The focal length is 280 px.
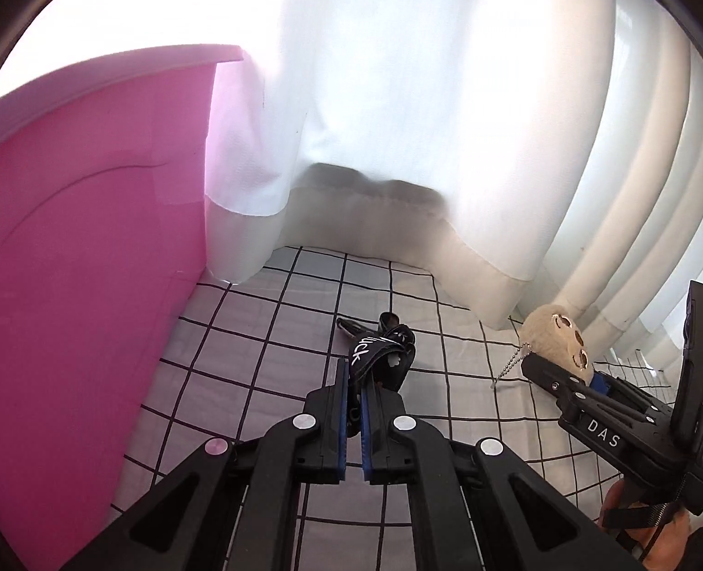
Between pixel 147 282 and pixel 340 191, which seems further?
pixel 340 191

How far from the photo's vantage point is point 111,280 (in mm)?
97

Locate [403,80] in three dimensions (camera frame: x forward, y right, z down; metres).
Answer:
(0.182, 0.042, -0.167)

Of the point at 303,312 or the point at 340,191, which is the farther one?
the point at 340,191

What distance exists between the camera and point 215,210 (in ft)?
0.64

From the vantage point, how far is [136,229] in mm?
110

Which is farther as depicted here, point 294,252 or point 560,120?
point 294,252

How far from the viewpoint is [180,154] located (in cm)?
12.9

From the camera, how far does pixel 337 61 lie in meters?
0.17

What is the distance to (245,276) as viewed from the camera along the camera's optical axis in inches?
9.23

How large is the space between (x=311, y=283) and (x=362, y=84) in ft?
0.59

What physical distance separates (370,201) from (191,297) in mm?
182

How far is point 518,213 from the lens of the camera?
0.583 ft

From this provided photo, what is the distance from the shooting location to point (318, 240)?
0.928 ft

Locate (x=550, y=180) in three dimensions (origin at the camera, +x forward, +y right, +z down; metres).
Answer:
(0.147, 0.135, -0.073)

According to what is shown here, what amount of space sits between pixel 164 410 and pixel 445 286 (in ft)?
0.89

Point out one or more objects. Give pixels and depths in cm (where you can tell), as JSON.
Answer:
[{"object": "checked cloth", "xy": [262, 338], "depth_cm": 20.0}, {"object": "black strap", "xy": [367, 352]}]

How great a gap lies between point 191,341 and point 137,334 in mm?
56
